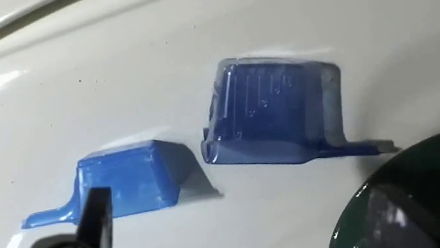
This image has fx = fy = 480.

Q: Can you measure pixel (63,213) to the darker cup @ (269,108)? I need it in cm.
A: Around 19.2cm.
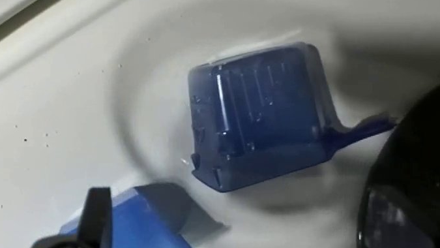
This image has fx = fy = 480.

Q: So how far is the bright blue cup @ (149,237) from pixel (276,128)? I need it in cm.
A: Just about 9.2cm.
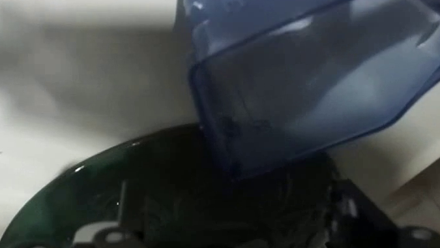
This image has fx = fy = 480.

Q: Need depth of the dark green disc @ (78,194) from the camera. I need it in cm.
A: Roughly 23.4cm from the viewpoint.
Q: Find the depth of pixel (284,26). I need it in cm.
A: Around 13.5cm.
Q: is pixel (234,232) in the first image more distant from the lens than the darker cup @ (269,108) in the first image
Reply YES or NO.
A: YES
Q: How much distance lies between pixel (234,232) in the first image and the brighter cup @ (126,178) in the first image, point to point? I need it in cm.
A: It's about 12.0cm.
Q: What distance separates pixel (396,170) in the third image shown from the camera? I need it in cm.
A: Around 33.8cm.
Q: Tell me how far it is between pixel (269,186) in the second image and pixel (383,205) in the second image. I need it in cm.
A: Close to 17.9cm.
